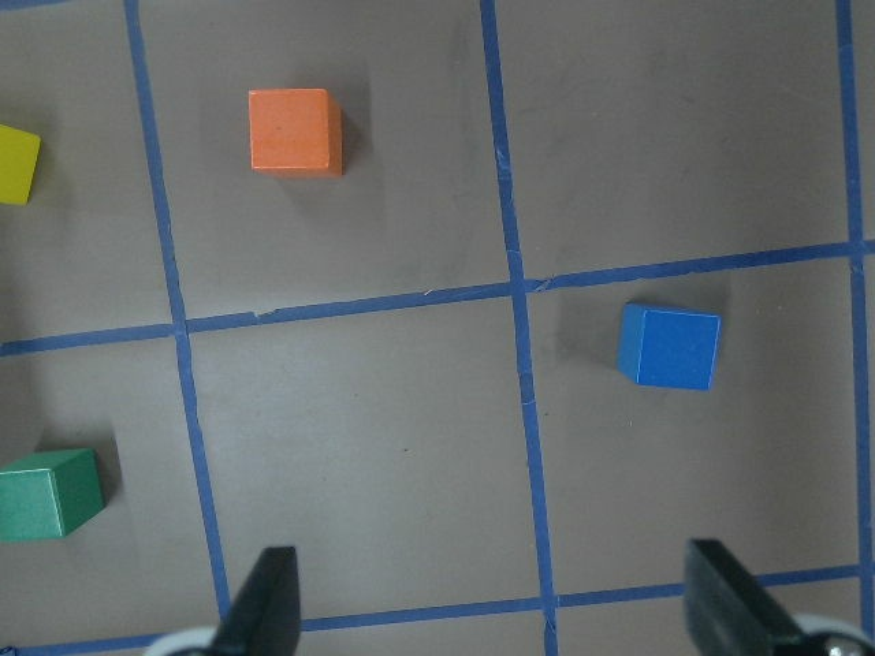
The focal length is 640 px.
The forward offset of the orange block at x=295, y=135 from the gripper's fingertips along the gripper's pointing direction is 25.1 centimetres.
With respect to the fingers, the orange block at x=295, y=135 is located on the left.
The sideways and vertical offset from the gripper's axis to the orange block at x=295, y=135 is 10.2 centimetres left and 15.0 centimetres up.
